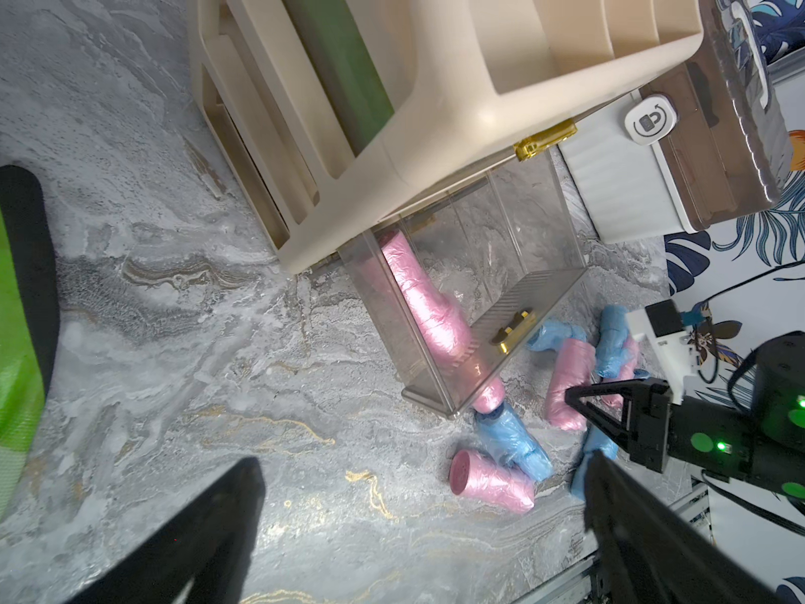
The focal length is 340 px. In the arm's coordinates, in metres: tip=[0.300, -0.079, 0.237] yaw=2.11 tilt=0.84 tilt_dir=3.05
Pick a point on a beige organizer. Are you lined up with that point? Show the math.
Beige organizer: pixel (486, 101)
Spot straight below the gripper: (277, 393)
Gap right in the image ≈ -0.001 m
Gap up in the image ≈ 0.092 m
Image right, in the arm's axes = (cos(yaw), sin(yaw)) = (cos(2.11), sin(2.11)) = (-0.513, 0.858)
Image up, in the arm's axes = (-sin(yaw), cos(yaw)) = (-0.858, -0.513)
Move = gap right × image right + gap up × image up = -0.001 × (-0.513, 0.858) + 0.092 × (-0.858, -0.513) = (-0.078, -0.048) m
Target = tip + move = (0.300, -0.079) + (-0.078, -0.048) = (0.222, -0.127) m
Distance to move = √((-0.078)² + (-0.048)²) = 0.092 m
Lined up (within 0.02 m)? 0.092 ≥ 0.02, so no
